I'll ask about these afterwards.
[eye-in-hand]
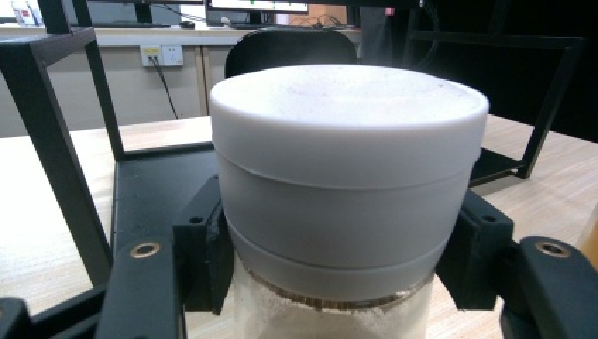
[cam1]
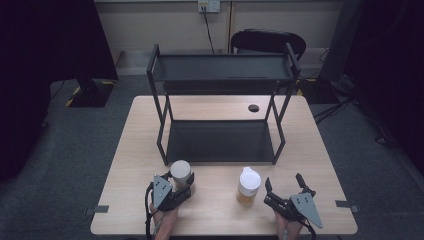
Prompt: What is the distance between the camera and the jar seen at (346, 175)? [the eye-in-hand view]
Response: About 5.4 cm.

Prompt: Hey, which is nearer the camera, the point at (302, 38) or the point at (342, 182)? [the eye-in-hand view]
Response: The point at (342, 182).

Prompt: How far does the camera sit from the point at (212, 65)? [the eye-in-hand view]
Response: About 148.9 cm.

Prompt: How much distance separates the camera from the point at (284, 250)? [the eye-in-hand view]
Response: About 6.5 cm.

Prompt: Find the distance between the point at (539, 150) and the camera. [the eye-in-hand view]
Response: About 37.2 cm.

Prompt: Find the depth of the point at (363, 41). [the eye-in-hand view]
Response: About 158.0 cm.

